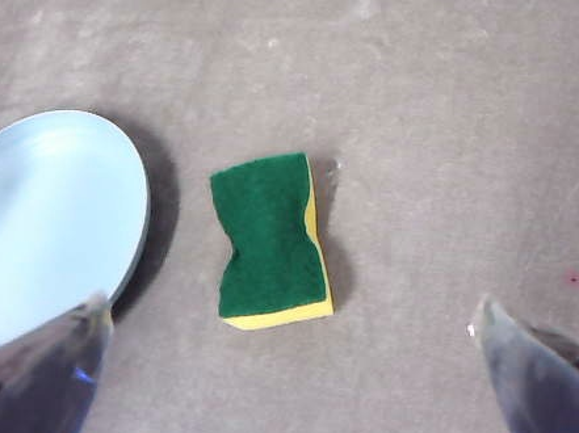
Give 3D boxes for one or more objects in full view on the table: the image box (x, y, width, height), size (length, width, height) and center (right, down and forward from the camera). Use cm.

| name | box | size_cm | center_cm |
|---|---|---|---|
| green yellow sponge | [210, 154, 123, 175] | [10.0, 6.6, 3.7] | [-0.9, 1.7, 37.0] |

